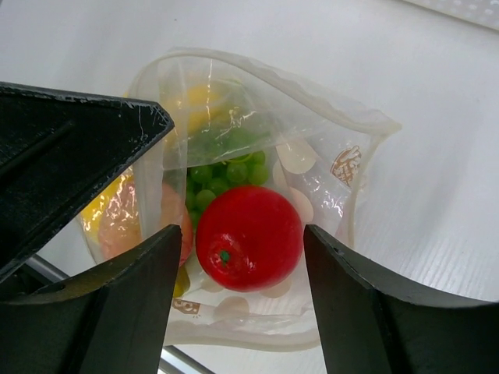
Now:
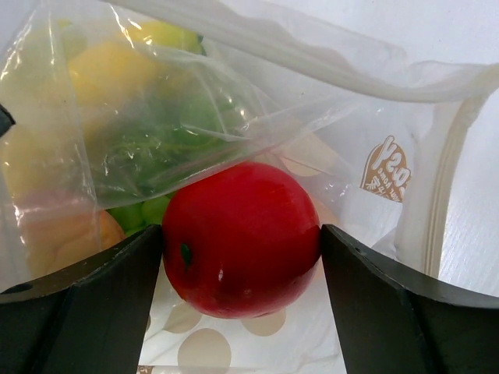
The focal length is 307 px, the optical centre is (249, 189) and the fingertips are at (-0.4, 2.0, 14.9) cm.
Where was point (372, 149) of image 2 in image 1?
[342, 150]
